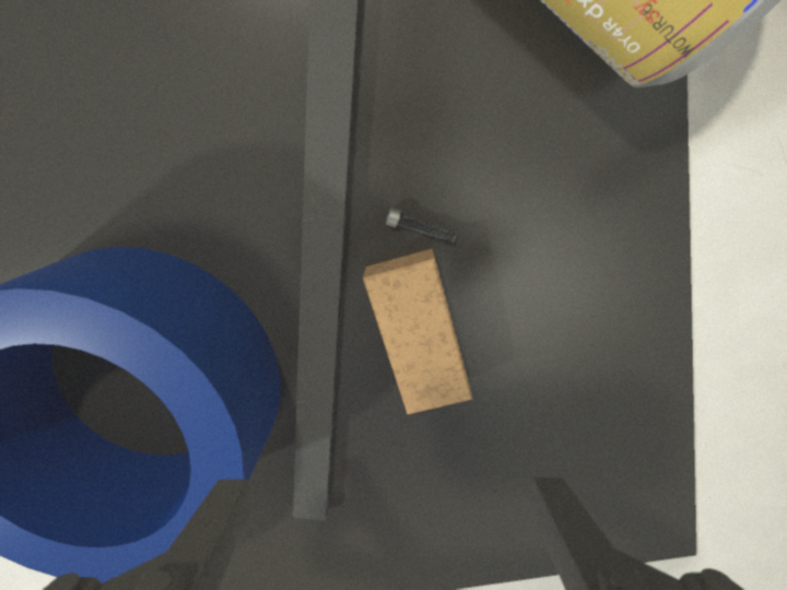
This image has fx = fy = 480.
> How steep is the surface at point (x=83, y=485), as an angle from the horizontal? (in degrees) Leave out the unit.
90
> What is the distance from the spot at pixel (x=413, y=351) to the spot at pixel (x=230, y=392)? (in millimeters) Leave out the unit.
63
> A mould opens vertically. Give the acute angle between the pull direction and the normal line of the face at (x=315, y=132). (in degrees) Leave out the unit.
0
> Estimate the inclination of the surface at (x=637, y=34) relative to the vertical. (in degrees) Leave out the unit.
28
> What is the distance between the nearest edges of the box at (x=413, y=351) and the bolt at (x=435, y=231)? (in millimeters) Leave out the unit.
4
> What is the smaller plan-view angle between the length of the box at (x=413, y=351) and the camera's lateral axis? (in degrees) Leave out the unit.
74
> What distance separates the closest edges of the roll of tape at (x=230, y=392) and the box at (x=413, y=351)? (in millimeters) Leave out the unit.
45
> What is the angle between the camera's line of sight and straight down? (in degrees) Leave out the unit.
20
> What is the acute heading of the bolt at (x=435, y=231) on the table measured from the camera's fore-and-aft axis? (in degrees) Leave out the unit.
75
